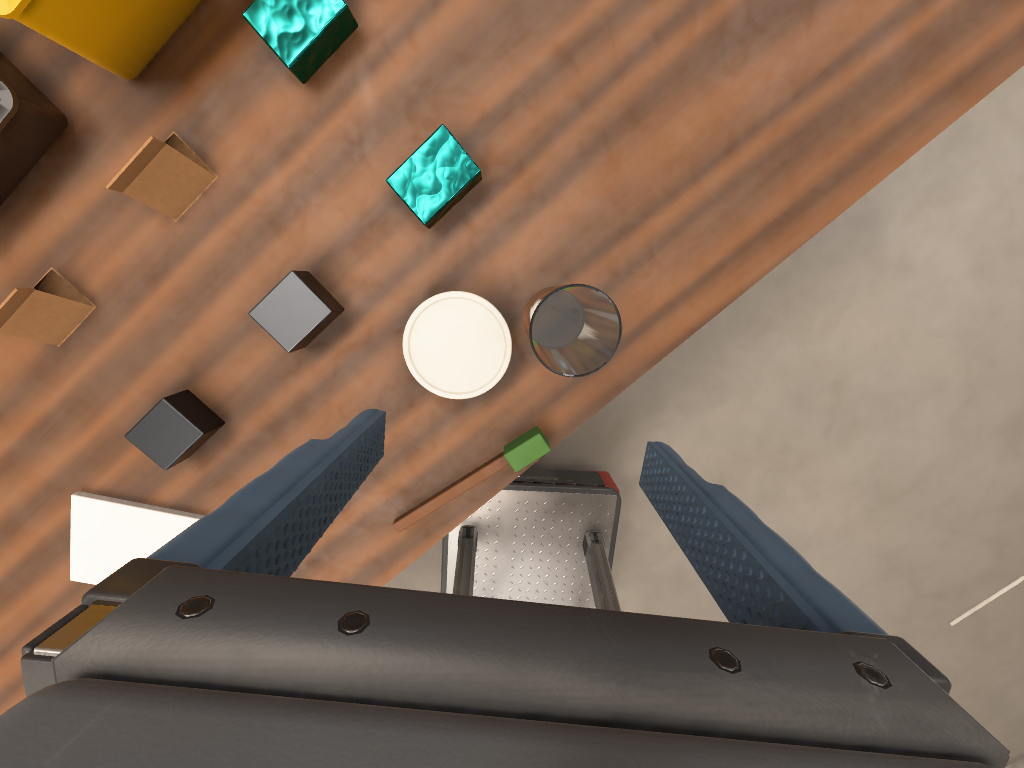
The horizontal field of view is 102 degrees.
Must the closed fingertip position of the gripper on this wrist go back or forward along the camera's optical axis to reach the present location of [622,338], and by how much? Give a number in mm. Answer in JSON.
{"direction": "forward", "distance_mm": 228}

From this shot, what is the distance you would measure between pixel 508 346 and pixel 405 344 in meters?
0.10

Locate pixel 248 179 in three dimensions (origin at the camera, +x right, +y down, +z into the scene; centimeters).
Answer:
(-24.5, -19.0, 38.5)

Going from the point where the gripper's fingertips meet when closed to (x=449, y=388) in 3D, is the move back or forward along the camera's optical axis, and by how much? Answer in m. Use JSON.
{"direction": "forward", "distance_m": 0.201}

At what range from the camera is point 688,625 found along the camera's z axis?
0.07m

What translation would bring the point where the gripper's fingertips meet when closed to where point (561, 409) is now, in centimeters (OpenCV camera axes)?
(5.2, -0.4, 24.4)

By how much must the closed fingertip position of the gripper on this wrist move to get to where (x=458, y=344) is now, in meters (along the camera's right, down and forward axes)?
(-0.053, -0.070, 0.191)

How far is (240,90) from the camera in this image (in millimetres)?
368

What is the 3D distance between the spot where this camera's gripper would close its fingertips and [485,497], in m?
0.28

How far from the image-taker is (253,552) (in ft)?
0.32

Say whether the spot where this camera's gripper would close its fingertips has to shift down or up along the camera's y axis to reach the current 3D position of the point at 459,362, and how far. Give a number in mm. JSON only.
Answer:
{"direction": "up", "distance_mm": 53}

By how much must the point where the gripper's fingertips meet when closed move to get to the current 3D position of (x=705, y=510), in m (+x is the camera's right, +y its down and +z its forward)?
(0.065, 0.012, -0.063)

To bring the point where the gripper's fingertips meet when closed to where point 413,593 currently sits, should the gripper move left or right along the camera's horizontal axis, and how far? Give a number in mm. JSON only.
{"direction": "left", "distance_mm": 19}

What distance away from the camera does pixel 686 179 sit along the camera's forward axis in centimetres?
39.9

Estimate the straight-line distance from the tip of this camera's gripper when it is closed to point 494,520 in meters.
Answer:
1.11

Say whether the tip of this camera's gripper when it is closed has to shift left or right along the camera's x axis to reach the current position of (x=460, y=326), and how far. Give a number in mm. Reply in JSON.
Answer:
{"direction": "left", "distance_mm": 50}

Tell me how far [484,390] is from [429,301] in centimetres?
9.9

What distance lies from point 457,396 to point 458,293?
0.325 ft

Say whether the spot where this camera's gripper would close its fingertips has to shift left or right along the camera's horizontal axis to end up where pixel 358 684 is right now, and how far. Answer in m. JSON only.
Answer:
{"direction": "left", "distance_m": 0.022}

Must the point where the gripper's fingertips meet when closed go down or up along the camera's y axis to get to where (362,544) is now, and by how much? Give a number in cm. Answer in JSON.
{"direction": "down", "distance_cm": 15.4}
